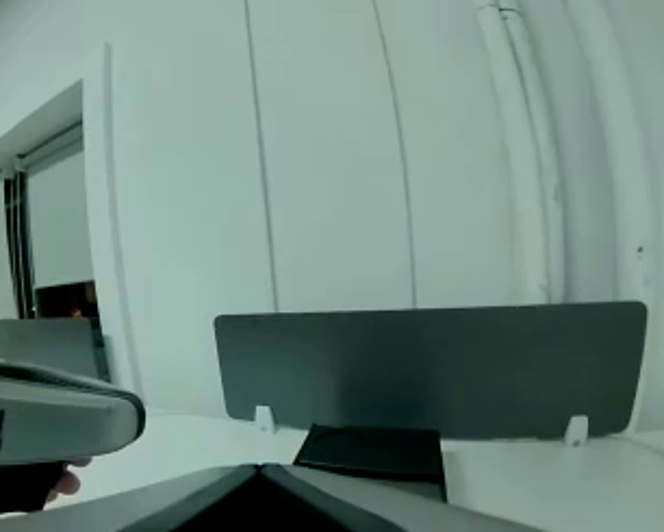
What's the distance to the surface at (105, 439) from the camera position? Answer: ~10.3 cm
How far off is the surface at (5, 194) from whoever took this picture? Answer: ~111.3 cm
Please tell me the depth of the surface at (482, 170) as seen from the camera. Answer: ~64.8 cm
